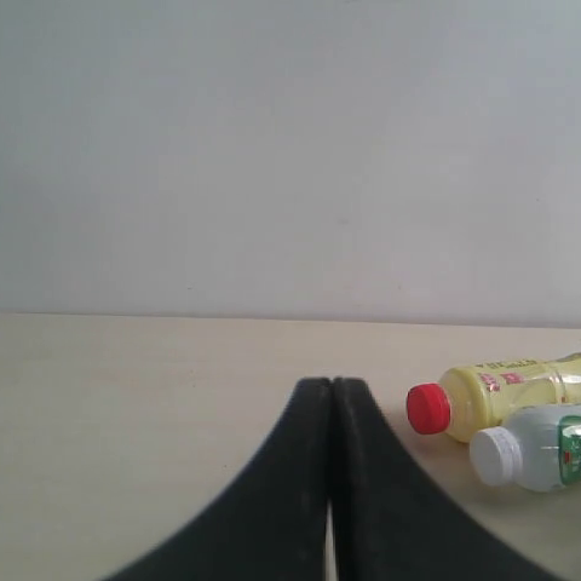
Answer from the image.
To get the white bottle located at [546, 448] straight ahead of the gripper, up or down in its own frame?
Down.
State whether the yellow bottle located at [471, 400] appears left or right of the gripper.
Right.
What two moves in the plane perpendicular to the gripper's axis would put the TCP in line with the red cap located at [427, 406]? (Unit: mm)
Right 78 millimetres, then down 210 millimetres.
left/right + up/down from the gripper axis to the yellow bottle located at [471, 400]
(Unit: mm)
Right 114 millimetres, then down 204 millimetres.
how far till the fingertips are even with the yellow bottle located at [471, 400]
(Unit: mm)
318 millimetres.
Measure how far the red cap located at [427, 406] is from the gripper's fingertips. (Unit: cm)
38.9 centimetres.
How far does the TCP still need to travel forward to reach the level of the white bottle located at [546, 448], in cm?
26.0 centimetres.
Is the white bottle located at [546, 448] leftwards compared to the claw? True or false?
False.
